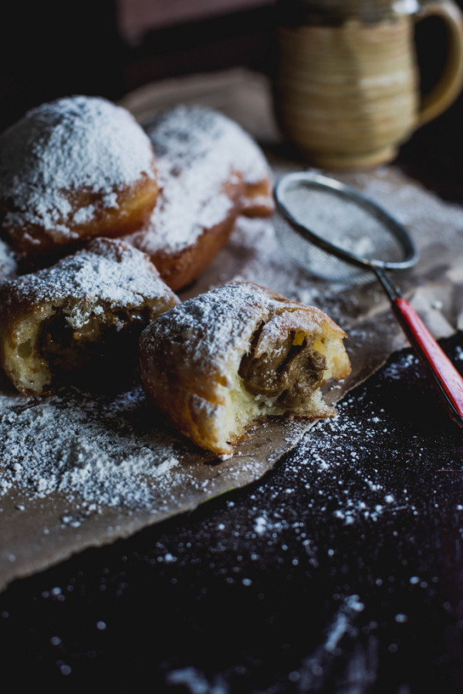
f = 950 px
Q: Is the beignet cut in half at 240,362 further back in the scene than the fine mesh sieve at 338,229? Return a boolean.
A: False
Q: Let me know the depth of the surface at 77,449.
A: 315 mm.
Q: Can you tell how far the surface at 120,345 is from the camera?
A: 341 mm.
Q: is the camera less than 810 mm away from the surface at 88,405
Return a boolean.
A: True
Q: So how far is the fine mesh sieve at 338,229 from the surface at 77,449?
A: 183 mm.
